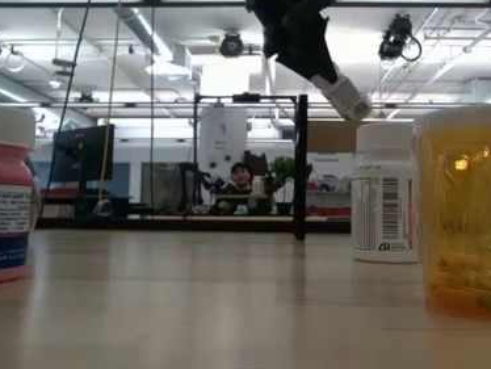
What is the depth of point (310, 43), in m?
0.529
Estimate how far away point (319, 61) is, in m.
0.532
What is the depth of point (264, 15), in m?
0.537
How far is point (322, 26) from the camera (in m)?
0.516
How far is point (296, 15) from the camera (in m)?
0.465
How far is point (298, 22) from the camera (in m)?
0.466
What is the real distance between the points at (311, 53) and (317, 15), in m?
0.066
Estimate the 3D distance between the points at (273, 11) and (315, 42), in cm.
6.5
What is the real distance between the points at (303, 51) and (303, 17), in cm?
5.9
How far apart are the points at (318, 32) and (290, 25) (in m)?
0.064
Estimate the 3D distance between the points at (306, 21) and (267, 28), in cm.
9.5
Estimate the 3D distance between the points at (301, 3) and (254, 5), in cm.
9.3
